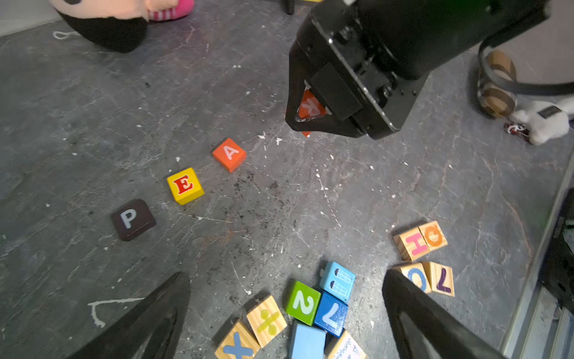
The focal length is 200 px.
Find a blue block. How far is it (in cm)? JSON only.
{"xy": [337, 281], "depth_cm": 21.3}
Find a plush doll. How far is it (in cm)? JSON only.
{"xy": [110, 23], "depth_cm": 25.0}
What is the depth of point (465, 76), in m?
0.408
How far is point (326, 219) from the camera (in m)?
0.254
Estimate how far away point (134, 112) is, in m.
0.268
